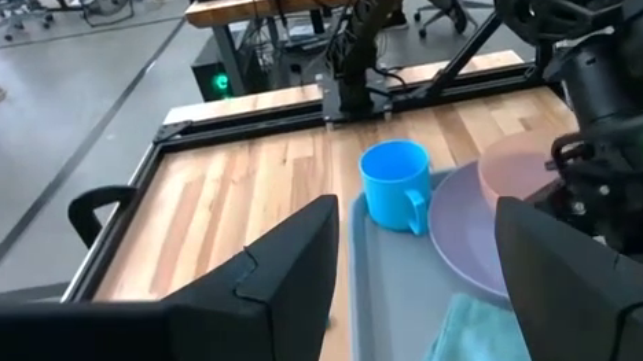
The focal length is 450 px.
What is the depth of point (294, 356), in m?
0.07
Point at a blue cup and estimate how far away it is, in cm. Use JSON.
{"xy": [395, 183], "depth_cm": 51.6}
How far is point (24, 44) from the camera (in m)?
4.54
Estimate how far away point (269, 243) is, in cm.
7.8
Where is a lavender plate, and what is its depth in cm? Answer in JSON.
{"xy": [470, 228], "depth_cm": 55.3}
